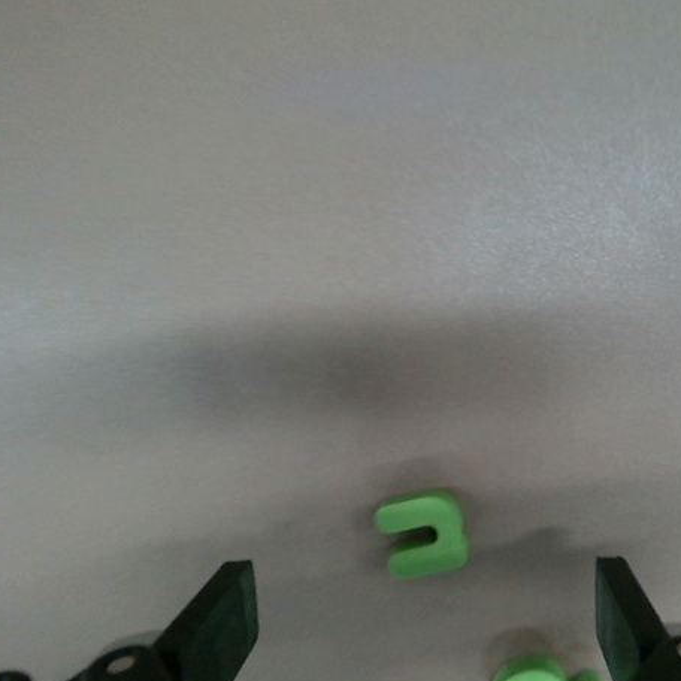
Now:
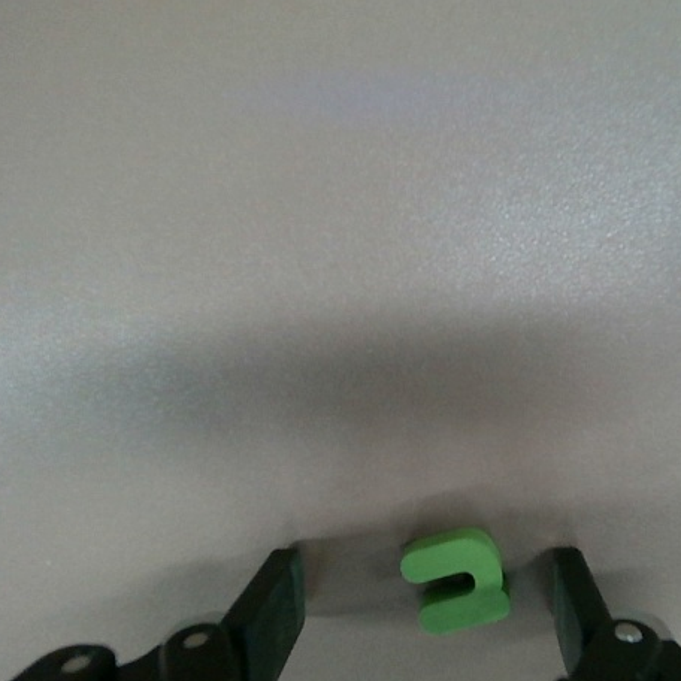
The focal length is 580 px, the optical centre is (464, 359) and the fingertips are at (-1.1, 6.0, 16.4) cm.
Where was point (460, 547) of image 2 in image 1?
[427, 503]
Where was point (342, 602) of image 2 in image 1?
[321, 551]
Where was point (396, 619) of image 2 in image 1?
[368, 563]
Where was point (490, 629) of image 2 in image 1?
[449, 575]
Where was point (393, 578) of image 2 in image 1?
[367, 529]
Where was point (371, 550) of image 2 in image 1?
[349, 505]
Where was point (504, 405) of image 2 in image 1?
[471, 385]
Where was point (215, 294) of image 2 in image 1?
[225, 279]
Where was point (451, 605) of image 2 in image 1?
[417, 553]
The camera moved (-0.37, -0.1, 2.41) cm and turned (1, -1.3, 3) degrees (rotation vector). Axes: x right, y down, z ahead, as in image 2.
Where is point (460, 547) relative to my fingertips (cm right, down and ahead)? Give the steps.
Match in image 1: (427, 503)
Lens distortion: small
Without the rotation = (427, 503) rotated by (-1, 1.3, -3) degrees = (448, 515)
Parallax in y = 515 - 547 = -32 px
Pixels from centre = 515 - 359 = 156 px
Depth = (focal length * move down - pixels from centre * move ahead) / parallax = (580 * (-0.1) - 156 * 2.41) / (-32) = (-58 - 375.96) / (-32) = -433.96 / (-32) = 13.6 cm
Right of the camera = (x - centre x) * depth / focal length = (460 - 464) * 13.6 / 580 = -0.1 cm
Down from the camera = (y - centre y) * depth / focal length = (547 - 359) * 13.6 / 580 = 4.4 cm
Offset = (right, down, depth) - fingertips = (-0.1, 4.4, 13.6) - (-1.1, 6.0, 16.4) = (1.0, -1.6, -2.8) cm
If I closed now, would that point be between the fingertips? no
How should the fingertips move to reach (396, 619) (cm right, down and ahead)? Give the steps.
Match in image 1: (368, 563)
Lens distortion: small
Without the rotation = (368, 563) rotated by (-1, 1.3, -3) degrees = (392, 578)
Parallax in y = 578 - 619 = -41 px
Pixels from centre = 578 - 359 = 219 px
Depth = (focal length * move down - pixels from centre * move ahead) / parallax = (580 * (-0.1) - 219 * 2.41) / (-41) = (-58 - 527.79) / (-41) = -585.79 / (-41) = 14.3 cm
Right of the camera = (x - centre x) * depth / focal length = (396 - 464) * 14.3 / 580 = -1.7 cm
Down from the camera = (y - centre y) * depth / focal length = (619 - 359) * 14.3 / 580 = 6.4 cm
Offset = (right, down, depth) - fingertips = (-1.7, 6.4, 14.3) - (-1.1, 6.0, 16.4) = (-0.6, 0.4, -2.1) cm
If I closed now, would that point be between the fingertips? yes
